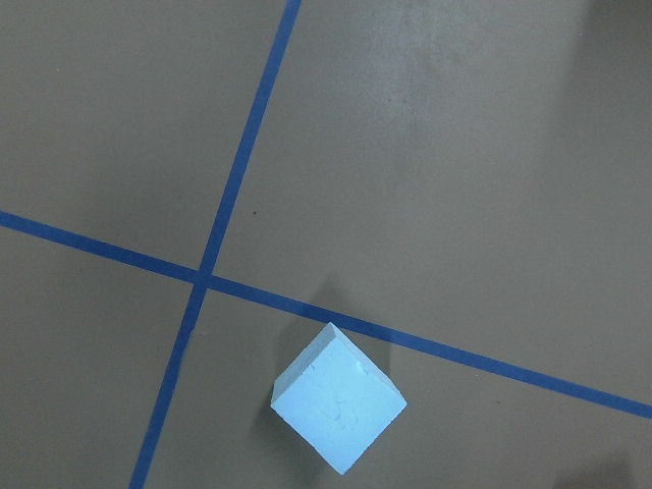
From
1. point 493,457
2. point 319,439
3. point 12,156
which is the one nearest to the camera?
point 319,439

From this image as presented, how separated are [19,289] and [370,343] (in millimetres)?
254

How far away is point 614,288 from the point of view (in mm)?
361

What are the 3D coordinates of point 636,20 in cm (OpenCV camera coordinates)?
(24.0, -17.2, 36.1)

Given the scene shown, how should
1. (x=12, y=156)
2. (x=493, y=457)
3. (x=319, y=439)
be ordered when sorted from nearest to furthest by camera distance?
(x=319, y=439) < (x=12, y=156) < (x=493, y=457)

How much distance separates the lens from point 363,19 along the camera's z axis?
1.140ft

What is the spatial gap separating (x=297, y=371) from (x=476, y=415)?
0.15 metres

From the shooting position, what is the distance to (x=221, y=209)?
0.34 metres

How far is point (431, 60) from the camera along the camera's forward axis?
0.35 metres

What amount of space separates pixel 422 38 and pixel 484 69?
53mm

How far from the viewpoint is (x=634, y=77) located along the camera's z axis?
36.1cm

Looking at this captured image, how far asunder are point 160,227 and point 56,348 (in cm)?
11.3

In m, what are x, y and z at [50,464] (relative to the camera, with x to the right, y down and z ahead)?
(-0.197, 0.158, 0.335)

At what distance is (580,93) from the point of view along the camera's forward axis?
358 millimetres

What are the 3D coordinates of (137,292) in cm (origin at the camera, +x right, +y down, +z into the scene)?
(-13.6, 3.6, 33.8)

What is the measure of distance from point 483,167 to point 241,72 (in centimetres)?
19.2

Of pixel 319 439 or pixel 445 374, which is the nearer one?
pixel 319 439

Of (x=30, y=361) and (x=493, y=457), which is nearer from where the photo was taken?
(x=30, y=361)

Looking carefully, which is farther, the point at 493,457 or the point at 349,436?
the point at 493,457

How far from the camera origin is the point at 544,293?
35.8 cm

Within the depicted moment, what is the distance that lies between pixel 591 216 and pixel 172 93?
1.071 feet

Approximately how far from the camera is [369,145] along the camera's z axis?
1.143 ft

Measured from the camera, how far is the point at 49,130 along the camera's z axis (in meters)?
0.33
